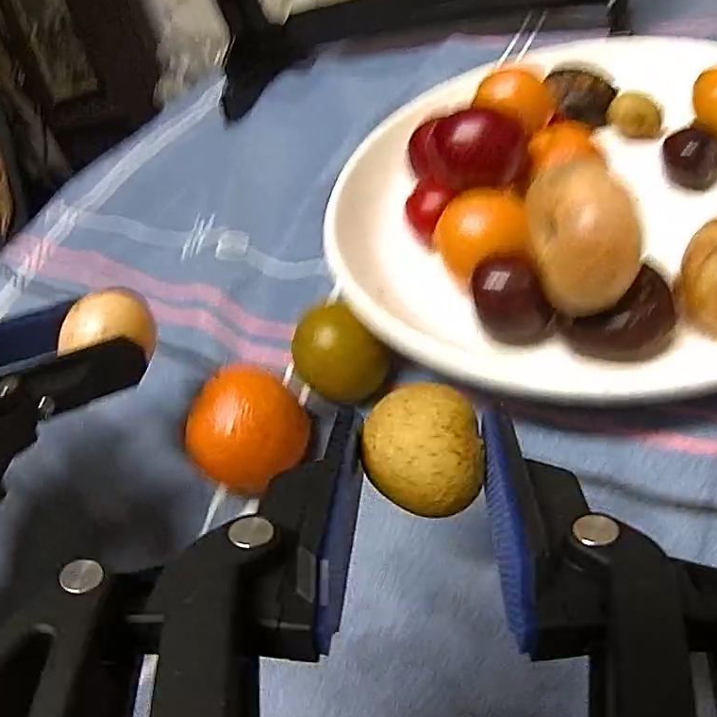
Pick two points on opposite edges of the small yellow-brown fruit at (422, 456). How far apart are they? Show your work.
Physical size ~ 2.8 cm
Opposite edges: (419, 383), (426, 518)
Apparent size = sqrt((426 - 419)**2 + (518 - 383)**2) = 135 px
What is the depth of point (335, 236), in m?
0.24
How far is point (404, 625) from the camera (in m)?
0.15
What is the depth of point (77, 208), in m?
0.42
